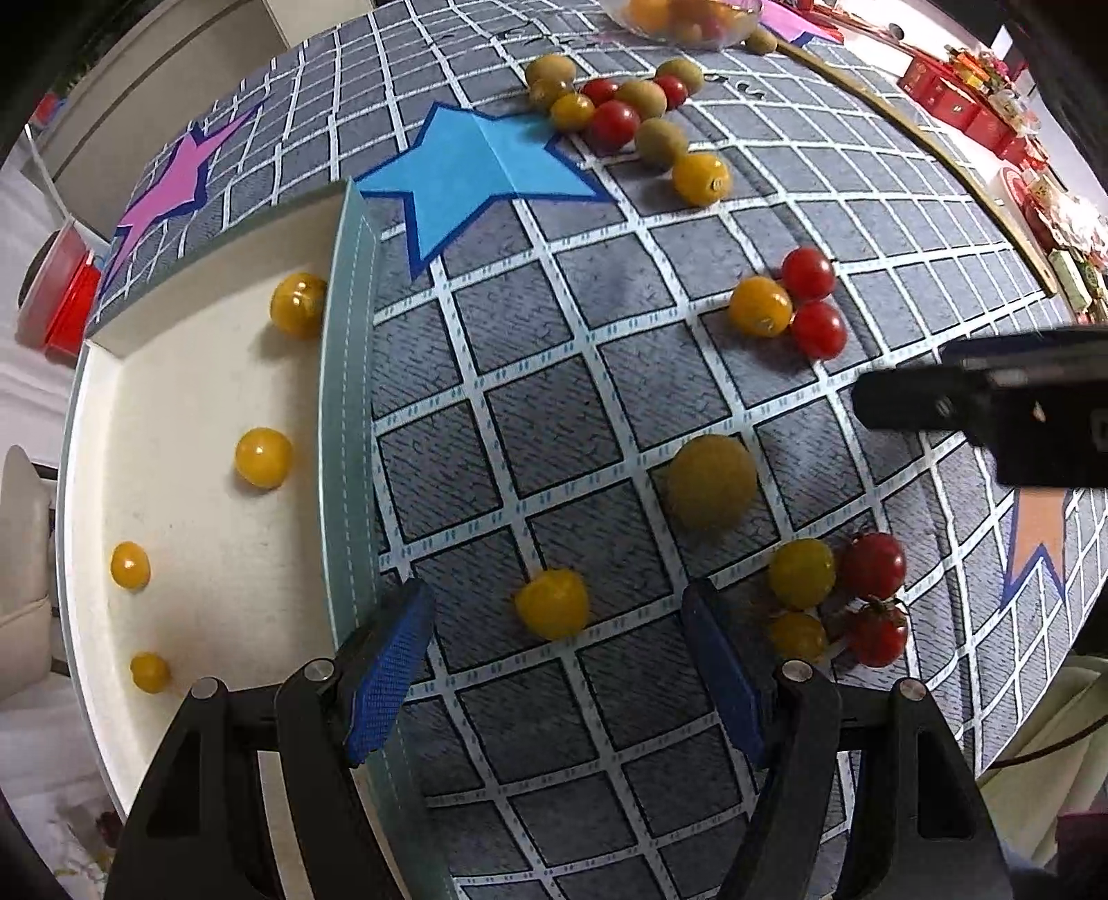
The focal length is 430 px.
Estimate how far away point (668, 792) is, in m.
0.11
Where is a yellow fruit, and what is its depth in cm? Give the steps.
Location: (552, 604)
Endpoints: (519, 616), (587, 593)
Size in the image = √((587 − 519)² + (616 − 593)²) = 72 px
Physical size ≈ 1.9 cm
Distance from the camera = focal length × physical size ÷ size in the image = 430 × 1.9 ÷ 72 = 11.3 cm
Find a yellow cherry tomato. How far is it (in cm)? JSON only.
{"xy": [802, 570], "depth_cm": 10.8}
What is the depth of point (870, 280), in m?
0.14
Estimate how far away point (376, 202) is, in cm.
15.7
